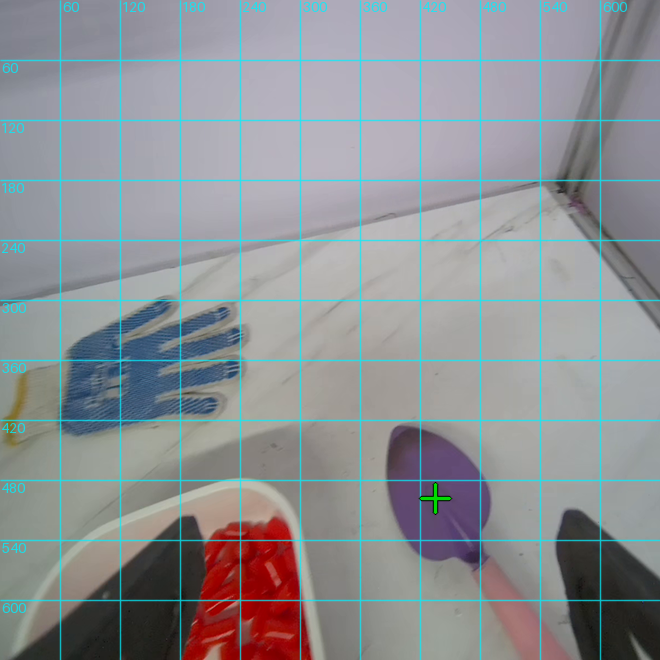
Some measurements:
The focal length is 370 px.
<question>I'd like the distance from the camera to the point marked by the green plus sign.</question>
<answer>~26.5 centimetres</answer>
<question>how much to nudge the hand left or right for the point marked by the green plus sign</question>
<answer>Right by 4.2 centimetres</answer>
